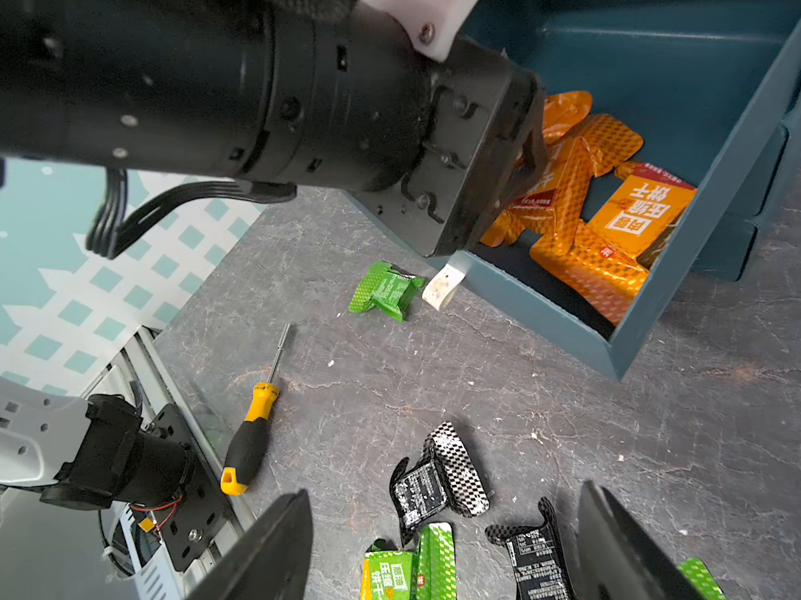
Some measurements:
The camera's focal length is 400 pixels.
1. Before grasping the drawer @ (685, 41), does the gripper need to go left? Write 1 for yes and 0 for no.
0
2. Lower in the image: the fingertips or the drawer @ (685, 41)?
the fingertips
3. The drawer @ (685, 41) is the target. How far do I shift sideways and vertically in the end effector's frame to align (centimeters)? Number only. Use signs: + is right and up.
[15.0, 11.0]
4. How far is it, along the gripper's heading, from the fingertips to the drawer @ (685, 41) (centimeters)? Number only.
22.3
